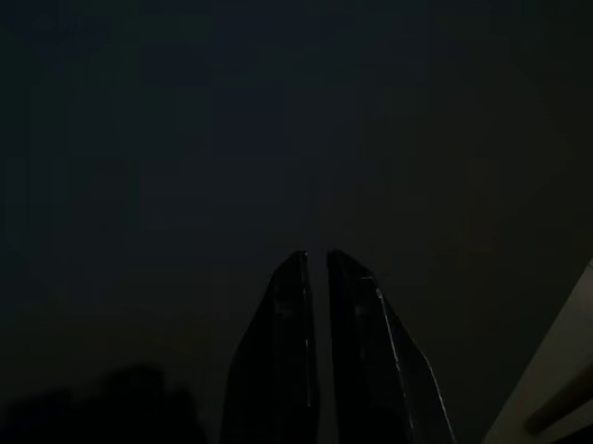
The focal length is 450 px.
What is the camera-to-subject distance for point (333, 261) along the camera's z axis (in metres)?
0.102

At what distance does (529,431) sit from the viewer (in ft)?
2.748

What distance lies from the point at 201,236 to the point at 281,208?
1.86 inches

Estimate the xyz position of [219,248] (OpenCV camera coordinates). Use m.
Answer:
(-0.044, 0.015, 0.260)

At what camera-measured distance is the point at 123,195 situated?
0.217 m

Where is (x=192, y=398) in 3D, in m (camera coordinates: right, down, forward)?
(-0.080, 0.136, 0.348)

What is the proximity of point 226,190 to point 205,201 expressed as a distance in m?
0.013

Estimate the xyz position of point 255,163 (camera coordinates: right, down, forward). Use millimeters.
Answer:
(-21, -30, 234)

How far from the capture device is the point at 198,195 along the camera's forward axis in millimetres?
233

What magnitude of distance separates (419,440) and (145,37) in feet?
0.562

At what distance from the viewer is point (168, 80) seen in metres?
0.190

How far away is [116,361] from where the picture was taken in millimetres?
293

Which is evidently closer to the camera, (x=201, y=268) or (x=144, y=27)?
(x=144, y=27)

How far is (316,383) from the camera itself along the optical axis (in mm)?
75

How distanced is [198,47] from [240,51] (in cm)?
1.8

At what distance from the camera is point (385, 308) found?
3.42 inches

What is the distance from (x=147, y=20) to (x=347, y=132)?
0.374 feet

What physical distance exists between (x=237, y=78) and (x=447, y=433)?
0.563ft

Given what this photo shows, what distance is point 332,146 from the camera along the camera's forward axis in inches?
9.62
